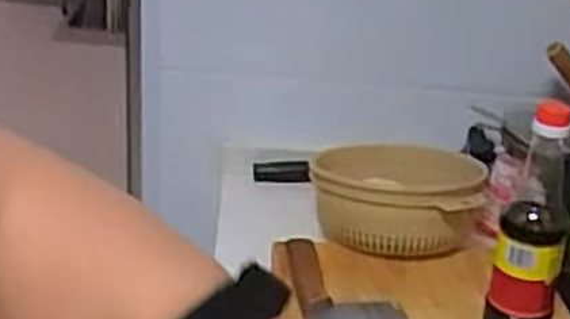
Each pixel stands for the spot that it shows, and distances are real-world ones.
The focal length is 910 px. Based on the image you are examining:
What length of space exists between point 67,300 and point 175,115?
119.5 cm

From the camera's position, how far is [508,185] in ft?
3.60

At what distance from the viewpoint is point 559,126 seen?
797 mm

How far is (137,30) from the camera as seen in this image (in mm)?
1495

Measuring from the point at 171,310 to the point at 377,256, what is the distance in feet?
2.38

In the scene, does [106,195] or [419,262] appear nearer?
[106,195]

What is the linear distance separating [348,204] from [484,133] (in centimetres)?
26.5

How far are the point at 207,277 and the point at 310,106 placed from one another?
44.74 inches

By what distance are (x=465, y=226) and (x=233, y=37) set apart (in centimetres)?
56.5

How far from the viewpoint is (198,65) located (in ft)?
4.63

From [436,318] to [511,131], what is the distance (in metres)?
0.33

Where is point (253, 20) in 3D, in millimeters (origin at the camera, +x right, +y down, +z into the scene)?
(-44, -205, 1373)

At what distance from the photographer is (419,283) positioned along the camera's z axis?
0.97 metres

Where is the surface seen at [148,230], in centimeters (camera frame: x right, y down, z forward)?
(-4.4, 2.3, 30.5)

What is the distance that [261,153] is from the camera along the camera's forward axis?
120.6 cm

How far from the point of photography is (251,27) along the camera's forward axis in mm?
1383

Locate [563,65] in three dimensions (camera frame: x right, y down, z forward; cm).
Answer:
(35.0, -11.9, 111.5)

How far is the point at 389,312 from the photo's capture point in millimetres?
890

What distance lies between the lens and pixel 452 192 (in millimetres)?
984
